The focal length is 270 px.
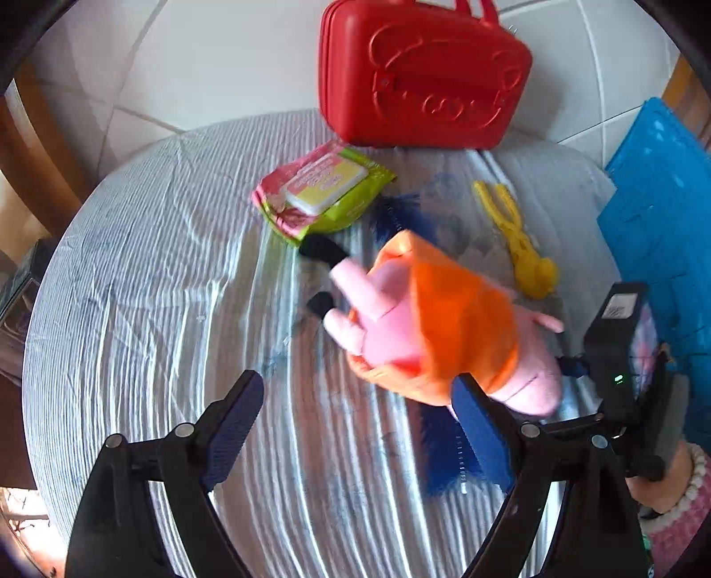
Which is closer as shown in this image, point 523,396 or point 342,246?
point 523,396

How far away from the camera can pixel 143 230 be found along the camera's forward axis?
0.281 m

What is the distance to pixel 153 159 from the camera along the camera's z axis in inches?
13.80

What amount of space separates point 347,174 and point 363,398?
0.230m

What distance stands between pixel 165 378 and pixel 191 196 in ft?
0.795

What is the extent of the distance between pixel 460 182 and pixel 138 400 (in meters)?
0.478

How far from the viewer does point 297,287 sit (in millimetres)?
254

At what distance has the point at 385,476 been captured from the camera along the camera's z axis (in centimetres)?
19.0

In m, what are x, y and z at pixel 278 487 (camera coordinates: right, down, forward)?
(-0.062, 0.154, 0.180)

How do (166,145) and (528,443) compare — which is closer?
(528,443)

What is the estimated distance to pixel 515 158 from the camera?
40.2 cm

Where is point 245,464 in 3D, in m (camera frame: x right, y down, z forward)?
(-0.091, 0.137, 0.185)

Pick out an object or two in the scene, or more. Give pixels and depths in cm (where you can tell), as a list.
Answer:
- striped cloth (155,288): 24.6 cm
- red case (422,75): 23.8 cm
- plush pig (426,329)

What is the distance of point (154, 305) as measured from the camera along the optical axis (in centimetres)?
23.8

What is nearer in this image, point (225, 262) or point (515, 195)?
point (225, 262)

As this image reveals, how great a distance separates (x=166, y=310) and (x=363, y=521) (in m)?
0.276

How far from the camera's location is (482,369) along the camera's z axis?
14.8 centimetres

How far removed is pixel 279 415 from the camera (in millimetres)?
207
